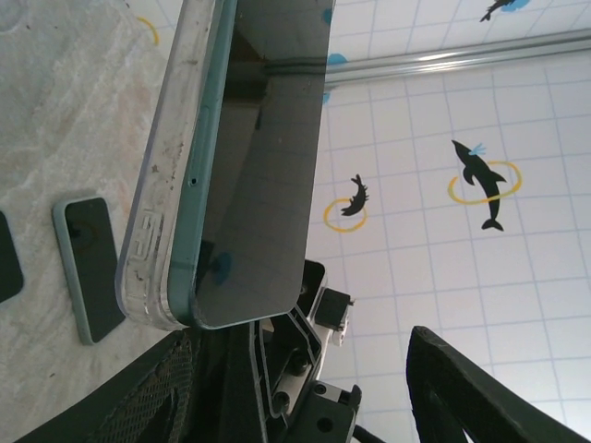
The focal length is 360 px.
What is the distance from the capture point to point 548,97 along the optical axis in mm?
693

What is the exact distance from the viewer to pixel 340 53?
2.286 feet

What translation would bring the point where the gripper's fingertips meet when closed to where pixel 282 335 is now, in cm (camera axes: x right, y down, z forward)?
(-0.7, 1.8, 7.0)

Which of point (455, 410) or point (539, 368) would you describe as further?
point (539, 368)

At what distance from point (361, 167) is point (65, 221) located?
1.696 feet

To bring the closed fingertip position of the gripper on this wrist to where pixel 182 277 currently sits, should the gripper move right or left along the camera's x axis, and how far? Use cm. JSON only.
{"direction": "left", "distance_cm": 2.8}

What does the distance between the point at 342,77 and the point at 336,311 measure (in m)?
0.61

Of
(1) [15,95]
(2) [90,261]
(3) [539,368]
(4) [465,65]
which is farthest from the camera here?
(4) [465,65]

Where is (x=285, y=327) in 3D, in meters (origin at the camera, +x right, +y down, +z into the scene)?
(-0.004, 0.046, 0.161)

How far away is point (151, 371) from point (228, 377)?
5.7 centimetres

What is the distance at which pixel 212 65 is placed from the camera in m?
0.10

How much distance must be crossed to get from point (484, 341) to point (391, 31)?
1.880 ft

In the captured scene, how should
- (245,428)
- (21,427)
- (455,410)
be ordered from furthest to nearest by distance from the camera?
(21,427), (245,428), (455,410)

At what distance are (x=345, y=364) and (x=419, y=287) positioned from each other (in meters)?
0.19

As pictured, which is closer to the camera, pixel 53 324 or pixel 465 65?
pixel 53 324

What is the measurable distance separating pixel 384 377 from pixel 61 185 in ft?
1.86

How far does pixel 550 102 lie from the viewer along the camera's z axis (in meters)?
0.69

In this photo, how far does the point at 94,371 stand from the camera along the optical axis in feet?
1.23

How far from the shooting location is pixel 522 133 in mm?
686

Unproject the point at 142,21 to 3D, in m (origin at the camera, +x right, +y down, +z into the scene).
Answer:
(-0.245, -0.325, 0.577)

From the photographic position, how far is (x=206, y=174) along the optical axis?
0.295ft

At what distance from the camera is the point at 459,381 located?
0.07m

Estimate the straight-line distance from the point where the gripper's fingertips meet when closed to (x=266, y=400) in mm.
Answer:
48

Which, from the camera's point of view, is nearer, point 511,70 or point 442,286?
point 442,286

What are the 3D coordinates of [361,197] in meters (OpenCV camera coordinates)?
(0.128, -0.050, 0.694)

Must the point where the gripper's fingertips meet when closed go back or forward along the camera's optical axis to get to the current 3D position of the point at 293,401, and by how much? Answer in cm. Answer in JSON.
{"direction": "forward", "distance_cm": 6.0}

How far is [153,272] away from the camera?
0.283 feet
